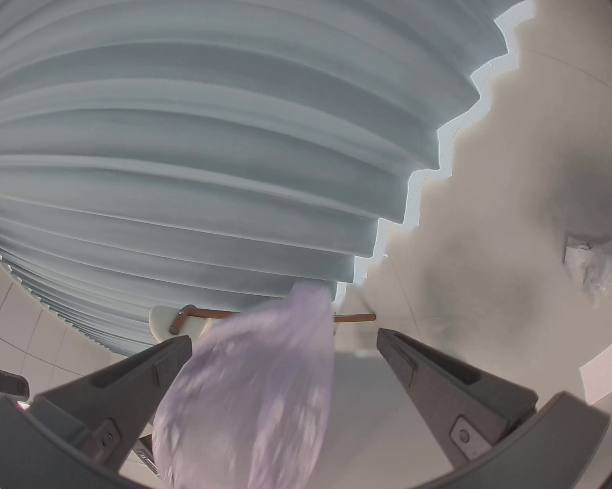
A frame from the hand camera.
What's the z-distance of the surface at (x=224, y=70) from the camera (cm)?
30.6

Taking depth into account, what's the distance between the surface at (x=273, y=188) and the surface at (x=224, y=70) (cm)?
29.5

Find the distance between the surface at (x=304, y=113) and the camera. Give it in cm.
39.9

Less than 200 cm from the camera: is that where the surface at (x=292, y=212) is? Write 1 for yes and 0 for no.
1

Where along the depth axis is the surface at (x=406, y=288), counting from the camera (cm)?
61.9

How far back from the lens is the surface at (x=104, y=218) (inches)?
21.8

